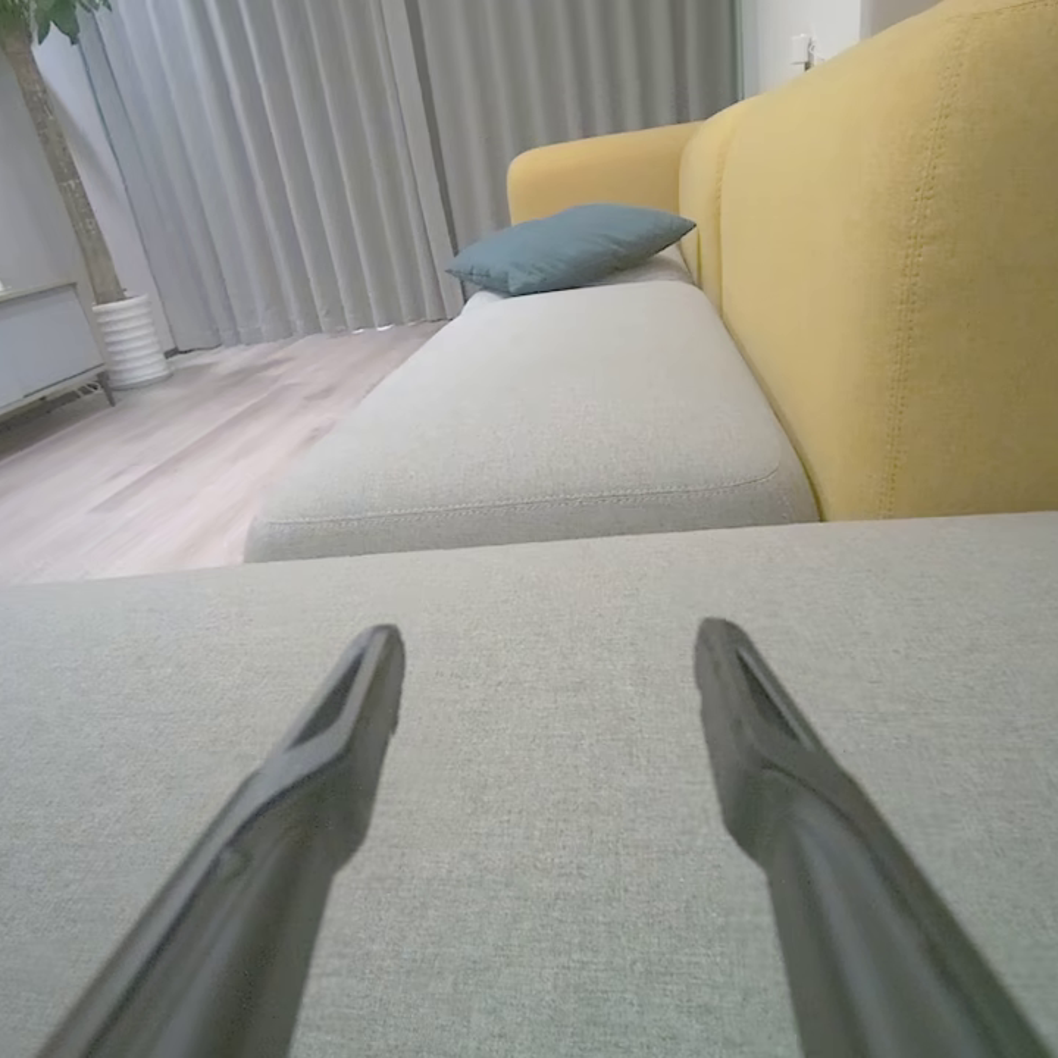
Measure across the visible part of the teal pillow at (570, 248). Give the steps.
Physical size: about 53.2 cm
Endpoints: (465, 280), (677, 216)
Apparent size = sqrt((677 - 465)^2 + (280 - 216)^2) = 221 px
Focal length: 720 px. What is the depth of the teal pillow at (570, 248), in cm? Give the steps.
Distance = focal length * physical size / apparent size = 720 * 53.2 / 221 = 173.3 cm
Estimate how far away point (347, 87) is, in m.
3.30
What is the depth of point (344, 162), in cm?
346.0
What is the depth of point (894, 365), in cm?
53.0
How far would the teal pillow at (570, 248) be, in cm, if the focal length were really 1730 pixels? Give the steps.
Distance = focal length * physical size / apparent size = 1730 * 53.2 / 221 = 416.5 cm
